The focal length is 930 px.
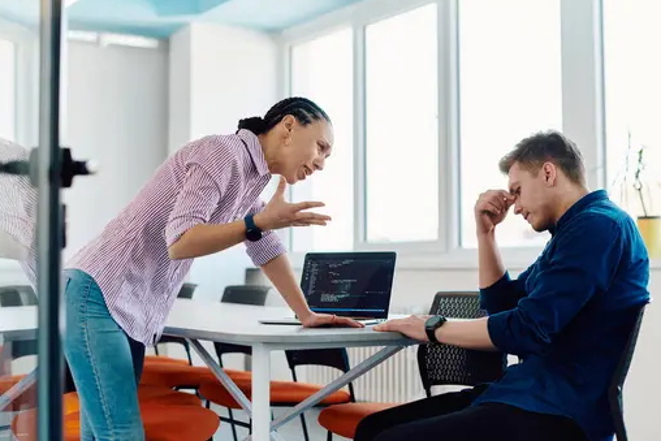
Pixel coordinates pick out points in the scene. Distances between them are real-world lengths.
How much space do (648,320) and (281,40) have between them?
3.81 metres

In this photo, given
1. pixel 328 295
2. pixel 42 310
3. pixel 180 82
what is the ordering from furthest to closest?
pixel 180 82, pixel 328 295, pixel 42 310

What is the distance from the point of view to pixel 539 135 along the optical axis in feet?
7.63

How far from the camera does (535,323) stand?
207 cm

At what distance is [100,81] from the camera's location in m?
6.88

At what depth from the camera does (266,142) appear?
2.45 metres

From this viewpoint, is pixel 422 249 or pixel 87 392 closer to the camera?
pixel 87 392

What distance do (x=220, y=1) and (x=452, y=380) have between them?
4.03 m

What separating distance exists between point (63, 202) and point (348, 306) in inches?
68.8

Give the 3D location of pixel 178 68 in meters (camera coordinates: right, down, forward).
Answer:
(-1.12, -1.12, 6.87)

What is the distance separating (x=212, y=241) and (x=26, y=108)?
2.94ft

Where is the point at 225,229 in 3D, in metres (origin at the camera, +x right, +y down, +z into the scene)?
(-0.24, 0.02, 2.16)

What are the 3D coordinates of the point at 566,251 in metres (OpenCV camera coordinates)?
(0.53, 0.07, 2.10)

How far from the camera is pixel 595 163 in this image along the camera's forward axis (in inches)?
176

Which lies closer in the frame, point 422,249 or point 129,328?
point 129,328

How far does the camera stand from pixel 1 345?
4.19 ft

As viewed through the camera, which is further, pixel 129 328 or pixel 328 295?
pixel 328 295

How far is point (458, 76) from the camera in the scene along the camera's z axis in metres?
5.49

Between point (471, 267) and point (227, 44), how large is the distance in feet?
9.19

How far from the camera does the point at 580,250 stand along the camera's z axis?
6.80 feet

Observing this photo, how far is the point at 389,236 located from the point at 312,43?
171 cm

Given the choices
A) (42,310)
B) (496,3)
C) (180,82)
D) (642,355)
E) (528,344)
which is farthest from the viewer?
(180,82)

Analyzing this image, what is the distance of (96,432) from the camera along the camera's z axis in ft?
7.02
